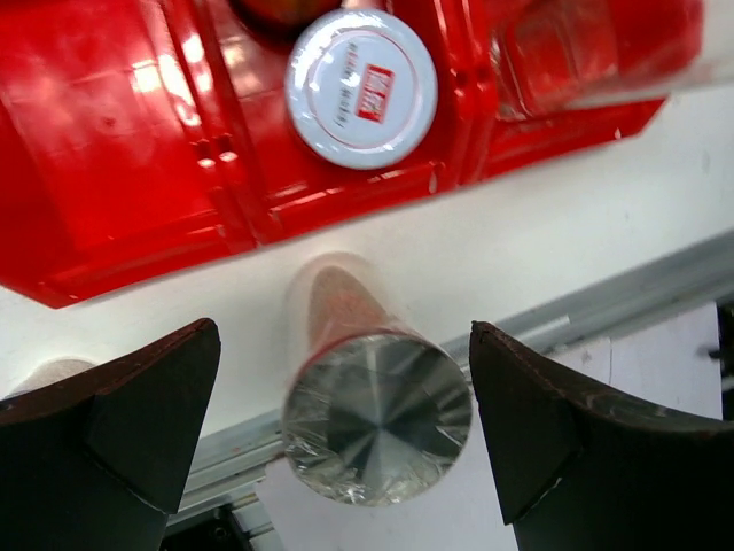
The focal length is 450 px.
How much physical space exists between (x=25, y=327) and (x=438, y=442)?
0.871 ft

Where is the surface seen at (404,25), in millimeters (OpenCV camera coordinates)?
(18, -99, 175)

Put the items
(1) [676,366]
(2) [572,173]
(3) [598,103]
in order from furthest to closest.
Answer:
(1) [676,366] → (2) [572,173] → (3) [598,103]

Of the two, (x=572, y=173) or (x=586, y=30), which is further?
(x=572, y=173)

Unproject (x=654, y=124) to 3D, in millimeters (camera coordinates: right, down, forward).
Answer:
(202, -106, 304)

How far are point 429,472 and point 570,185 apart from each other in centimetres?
23.2

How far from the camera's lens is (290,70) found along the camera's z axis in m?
0.17

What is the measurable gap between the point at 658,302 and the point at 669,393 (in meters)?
0.08

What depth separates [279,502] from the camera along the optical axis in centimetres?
33.4

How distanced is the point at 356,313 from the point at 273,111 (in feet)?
0.48

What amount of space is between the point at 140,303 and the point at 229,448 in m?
0.12

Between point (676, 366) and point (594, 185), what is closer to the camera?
point (594, 185)

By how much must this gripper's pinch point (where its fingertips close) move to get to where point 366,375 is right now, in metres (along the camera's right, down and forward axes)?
(0.008, 0.015, 0.002)

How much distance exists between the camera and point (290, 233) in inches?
9.86

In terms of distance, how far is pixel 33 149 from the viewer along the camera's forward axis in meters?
0.25

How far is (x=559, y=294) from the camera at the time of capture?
327 millimetres

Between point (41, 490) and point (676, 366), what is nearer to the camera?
point (41, 490)

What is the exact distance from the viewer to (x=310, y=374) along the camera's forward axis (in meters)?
0.15

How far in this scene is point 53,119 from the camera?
0.25 meters

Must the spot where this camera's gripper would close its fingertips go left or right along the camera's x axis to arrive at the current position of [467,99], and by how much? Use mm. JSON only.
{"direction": "right", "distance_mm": 55}

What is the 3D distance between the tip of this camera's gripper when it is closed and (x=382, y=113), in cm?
9.1

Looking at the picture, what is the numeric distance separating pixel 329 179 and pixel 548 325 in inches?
7.85

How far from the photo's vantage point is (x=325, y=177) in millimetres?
250

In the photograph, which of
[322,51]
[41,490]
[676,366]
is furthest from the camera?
[676,366]

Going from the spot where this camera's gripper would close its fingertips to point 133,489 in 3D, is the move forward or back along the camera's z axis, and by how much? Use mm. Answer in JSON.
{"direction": "back", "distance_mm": 55}

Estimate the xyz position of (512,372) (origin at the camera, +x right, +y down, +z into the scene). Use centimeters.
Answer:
(3.6, 2.2, 10.6)

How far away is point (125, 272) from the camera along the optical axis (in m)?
0.24
